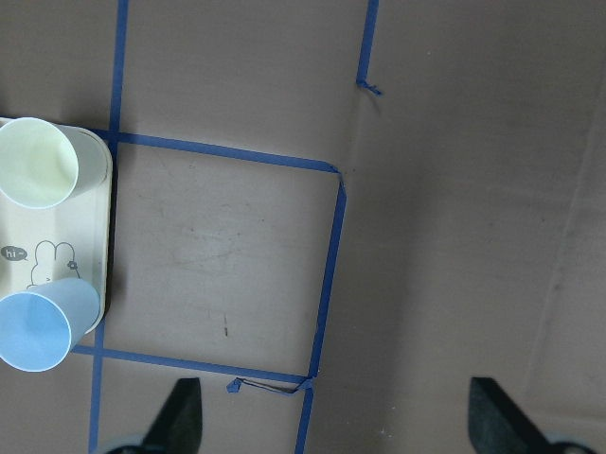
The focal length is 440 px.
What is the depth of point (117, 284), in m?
0.474
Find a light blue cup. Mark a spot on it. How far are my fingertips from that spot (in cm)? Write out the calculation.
Where the fingertips would meet: at (339, 386), depth ≈ 16.0 cm
Light blue cup: at (44, 319), depth ≈ 45.8 cm
Ahead = object depth − fingertip depth = 45.8 − 16.0 = 29.8 cm
Right of the fingertips ≈ -28.5 cm
Down from the fingertips ≈ 3.7 cm
Total distance = √(ahead² + right² + down²) = √(29.8² + (-28.5)² + 3.7²) = 41.4 cm
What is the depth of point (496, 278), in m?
0.468
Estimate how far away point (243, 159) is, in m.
0.449
